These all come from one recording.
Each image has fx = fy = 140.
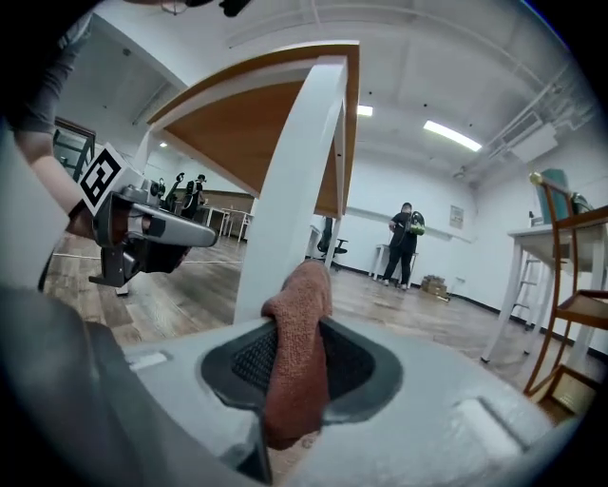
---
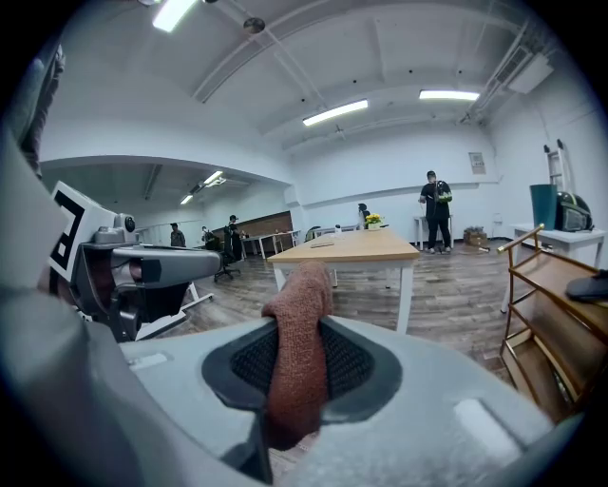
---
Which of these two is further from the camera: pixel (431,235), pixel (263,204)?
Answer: pixel (263,204)
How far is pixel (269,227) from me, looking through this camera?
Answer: 4.98 metres
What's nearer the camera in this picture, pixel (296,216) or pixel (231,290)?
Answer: pixel (231,290)
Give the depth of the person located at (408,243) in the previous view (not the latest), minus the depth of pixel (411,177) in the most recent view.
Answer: -0.56 metres
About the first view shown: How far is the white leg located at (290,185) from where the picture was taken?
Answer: 0.14 metres
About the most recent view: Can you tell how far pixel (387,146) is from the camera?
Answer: 2.81 metres
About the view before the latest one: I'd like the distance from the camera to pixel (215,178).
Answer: 4.27 metres
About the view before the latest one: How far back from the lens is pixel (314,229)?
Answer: 2.83 metres
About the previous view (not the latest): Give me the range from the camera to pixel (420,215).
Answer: 2.07 metres
